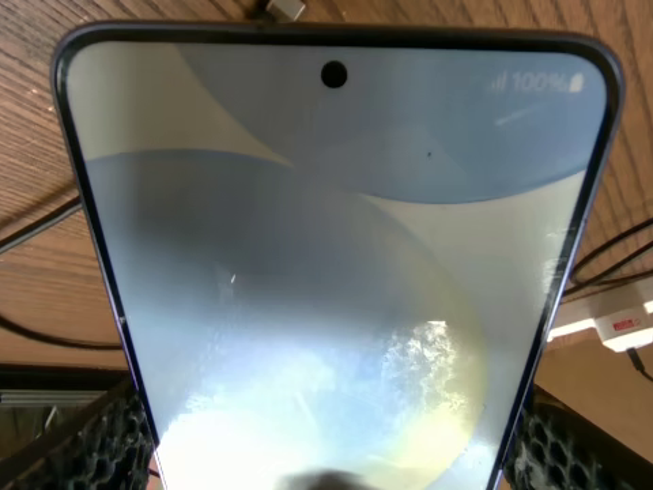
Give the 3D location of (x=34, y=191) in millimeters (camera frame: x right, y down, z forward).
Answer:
(-107, -20, 164)

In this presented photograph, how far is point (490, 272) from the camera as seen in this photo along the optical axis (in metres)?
0.069

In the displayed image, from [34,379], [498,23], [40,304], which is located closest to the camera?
[498,23]

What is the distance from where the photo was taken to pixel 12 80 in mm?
122

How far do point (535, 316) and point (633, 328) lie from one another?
1.475 feet

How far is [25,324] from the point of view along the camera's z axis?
27.7 centimetres

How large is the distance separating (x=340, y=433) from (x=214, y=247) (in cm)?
4.8

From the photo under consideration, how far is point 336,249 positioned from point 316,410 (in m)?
0.037

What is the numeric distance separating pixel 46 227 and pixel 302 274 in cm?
15.5

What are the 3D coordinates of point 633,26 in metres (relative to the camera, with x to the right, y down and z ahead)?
(0.099, -0.071, 0.139)

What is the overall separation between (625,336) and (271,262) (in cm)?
48.3

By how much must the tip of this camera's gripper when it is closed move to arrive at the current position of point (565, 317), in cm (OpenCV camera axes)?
(26.2, 4.7, 38.3)

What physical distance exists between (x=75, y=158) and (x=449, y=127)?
0.053m

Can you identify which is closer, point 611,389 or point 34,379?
point 34,379

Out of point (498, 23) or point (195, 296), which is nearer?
point (195, 296)

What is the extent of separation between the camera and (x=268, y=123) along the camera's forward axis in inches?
2.36

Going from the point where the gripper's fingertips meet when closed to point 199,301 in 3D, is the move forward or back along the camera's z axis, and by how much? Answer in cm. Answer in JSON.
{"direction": "back", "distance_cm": 2.1}

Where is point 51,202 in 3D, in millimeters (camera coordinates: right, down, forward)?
(-106, -16, 171)

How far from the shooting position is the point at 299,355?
7.9 centimetres

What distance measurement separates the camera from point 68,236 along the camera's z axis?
0.641ft

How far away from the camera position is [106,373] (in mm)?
400

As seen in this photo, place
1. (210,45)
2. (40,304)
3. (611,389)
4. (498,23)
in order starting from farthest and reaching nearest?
(611,389)
(40,304)
(498,23)
(210,45)

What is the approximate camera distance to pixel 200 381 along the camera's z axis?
3.29 inches

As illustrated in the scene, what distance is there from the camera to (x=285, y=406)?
86 mm

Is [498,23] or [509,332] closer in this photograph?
[509,332]

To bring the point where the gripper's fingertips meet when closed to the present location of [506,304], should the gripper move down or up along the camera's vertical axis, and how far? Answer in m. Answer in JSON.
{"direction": "up", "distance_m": 0.024}

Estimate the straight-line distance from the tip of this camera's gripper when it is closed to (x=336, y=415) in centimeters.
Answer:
0.8
